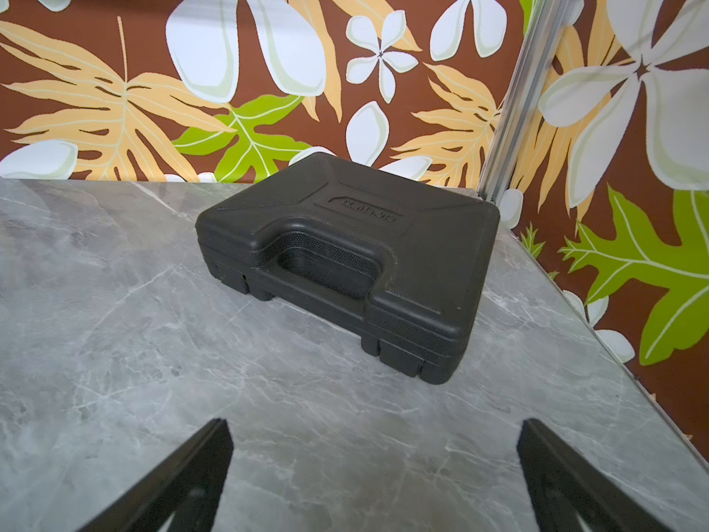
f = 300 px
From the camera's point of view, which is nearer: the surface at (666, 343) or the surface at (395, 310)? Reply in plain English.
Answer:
Of the surface at (395, 310) and the surface at (666, 343), the one nearer the lens is the surface at (395, 310).
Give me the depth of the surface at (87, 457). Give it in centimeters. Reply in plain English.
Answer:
The surface at (87, 457) is at a depth of 18.1 cm.
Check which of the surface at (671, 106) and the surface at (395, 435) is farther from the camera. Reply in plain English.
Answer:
For the surface at (671, 106) versus the surface at (395, 435), the deeper object is the surface at (671, 106).
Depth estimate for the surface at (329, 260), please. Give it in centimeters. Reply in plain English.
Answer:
The surface at (329, 260) has a depth from the camera of 24.4 cm.
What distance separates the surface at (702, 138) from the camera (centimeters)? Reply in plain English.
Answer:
The distance between the lens and the surface at (702, 138) is 22.4 cm.
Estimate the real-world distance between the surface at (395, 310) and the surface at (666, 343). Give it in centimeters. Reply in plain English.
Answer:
Measured point to point, the surface at (395, 310) and the surface at (666, 343) are 26.9 cm apart.
